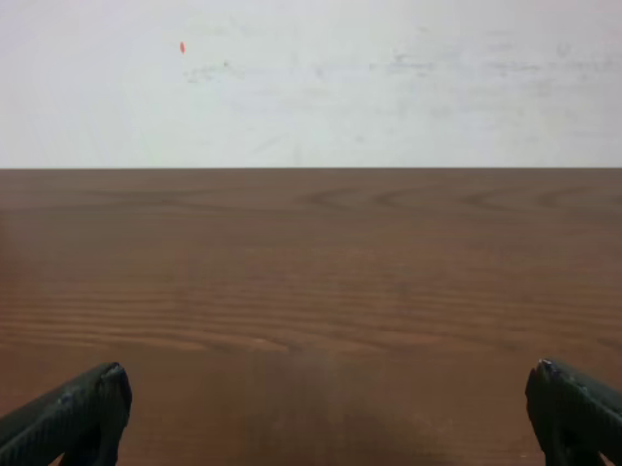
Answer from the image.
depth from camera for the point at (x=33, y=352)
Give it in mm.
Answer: The camera is separated from the point at (x=33, y=352) by 326 mm.
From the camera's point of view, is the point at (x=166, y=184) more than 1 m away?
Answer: No
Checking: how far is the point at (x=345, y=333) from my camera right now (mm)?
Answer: The depth of the point at (x=345, y=333) is 330 mm.
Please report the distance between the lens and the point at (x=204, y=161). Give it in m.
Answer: Seen from the camera, the point at (x=204, y=161) lies at a depth of 0.606 m.
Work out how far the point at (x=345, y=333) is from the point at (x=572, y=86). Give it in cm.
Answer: A straight line from the point at (x=345, y=333) to the point at (x=572, y=86) would be 45.1 cm long.
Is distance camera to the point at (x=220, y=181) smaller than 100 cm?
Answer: Yes
